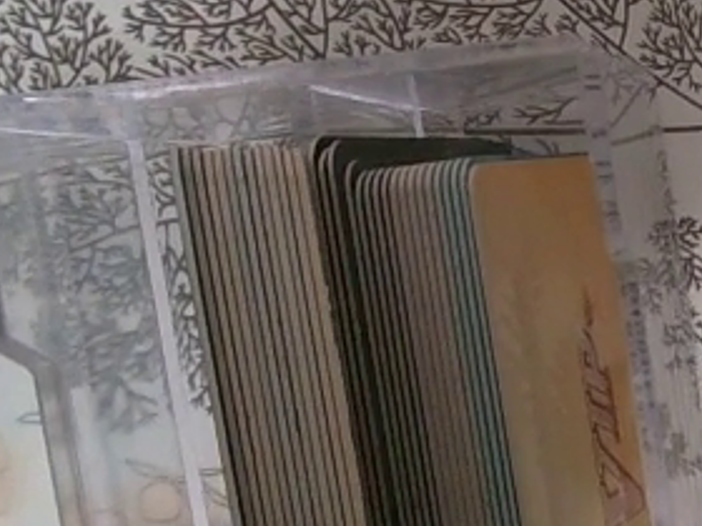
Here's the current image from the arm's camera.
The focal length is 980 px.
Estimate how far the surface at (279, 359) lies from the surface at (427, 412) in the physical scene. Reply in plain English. A straight line from the surface at (427, 412) to the surface at (279, 359) would be 1.4 cm long.
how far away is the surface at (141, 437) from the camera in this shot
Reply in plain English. Along the camera's viewing axis, the surface at (141, 437) is 16.2 cm out.
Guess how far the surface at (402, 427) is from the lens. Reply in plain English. The estimated depth of the surface at (402, 427) from the camera is 8.7 cm.
